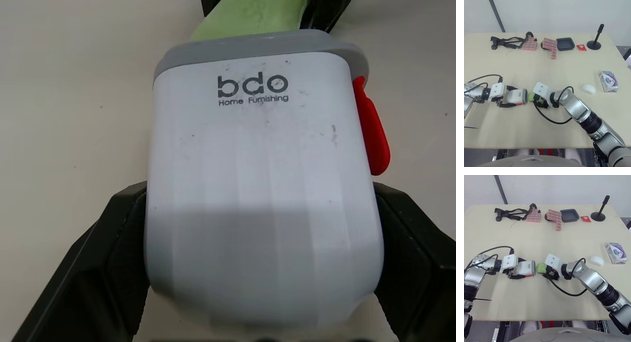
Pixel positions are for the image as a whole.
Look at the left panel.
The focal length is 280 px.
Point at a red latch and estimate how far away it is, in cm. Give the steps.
Location: (372, 136)
Edges: (362, 76), (383, 173)
Size in the image = √((383 - 362)² + (173 - 76)²) = 99 px
Physical size ≈ 3.3 cm
Distance = focal length × physical size / size in the image = 280 × 3.3 / 99 = 9.3 cm
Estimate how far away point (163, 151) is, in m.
0.075
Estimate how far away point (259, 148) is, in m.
0.071
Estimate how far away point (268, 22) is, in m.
0.108
